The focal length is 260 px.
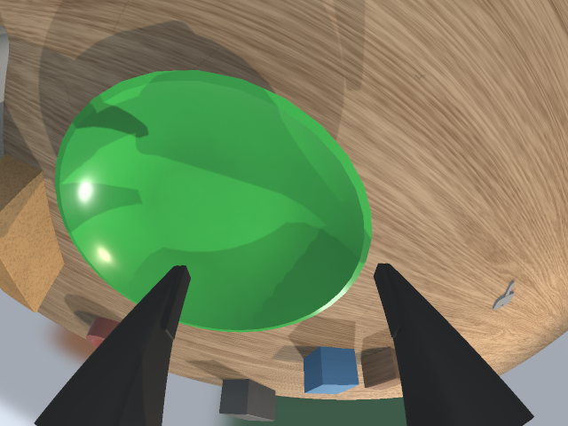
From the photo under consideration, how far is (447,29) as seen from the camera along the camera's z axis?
0.220 feet

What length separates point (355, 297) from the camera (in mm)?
170

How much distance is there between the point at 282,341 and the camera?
21.6 cm

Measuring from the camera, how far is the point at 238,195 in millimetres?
113

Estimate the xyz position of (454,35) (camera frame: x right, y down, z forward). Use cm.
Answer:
(6.8, -7.0, 6.8)

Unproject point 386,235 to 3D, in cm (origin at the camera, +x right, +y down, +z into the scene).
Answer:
(5.6, 1.2, 13.3)

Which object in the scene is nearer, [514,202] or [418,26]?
[418,26]

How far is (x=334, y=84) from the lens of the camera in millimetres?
86

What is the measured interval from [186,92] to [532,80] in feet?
0.51

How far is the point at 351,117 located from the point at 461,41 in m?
0.06

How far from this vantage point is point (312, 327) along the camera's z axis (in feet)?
0.65

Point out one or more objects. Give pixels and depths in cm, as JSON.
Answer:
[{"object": "cube", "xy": [330, 370], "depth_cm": 20.7}, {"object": "key", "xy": [504, 297], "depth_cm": 18.6}, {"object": "bowl", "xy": [213, 199], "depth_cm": 11.4}, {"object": "box", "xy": [26, 234], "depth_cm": 10.0}, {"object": "block", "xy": [248, 400], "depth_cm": 28.2}]

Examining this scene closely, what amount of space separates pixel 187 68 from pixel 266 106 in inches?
1.66

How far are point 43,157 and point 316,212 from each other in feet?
0.52

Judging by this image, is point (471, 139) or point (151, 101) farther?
point (471, 139)

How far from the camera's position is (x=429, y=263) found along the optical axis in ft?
0.49

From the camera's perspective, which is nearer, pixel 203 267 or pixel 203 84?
pixel 203 84

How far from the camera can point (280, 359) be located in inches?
9.85
